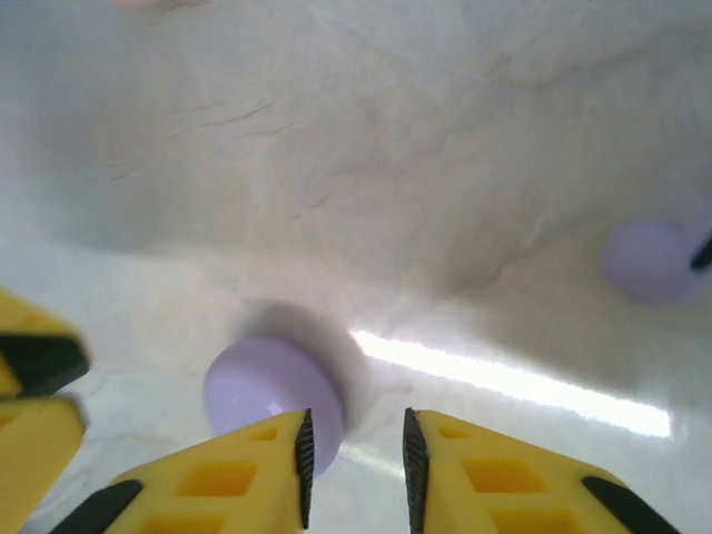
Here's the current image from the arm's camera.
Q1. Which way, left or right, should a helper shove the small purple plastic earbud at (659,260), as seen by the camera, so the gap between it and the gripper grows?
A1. right

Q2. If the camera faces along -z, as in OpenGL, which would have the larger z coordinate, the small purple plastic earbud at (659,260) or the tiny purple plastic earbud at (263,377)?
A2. the small purple plastic earbud

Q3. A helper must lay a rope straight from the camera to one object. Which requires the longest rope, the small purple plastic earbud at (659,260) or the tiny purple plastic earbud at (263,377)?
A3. the tiny purple plastic earbud

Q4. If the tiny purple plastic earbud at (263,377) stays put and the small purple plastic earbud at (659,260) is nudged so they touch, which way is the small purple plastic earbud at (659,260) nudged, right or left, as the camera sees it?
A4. left

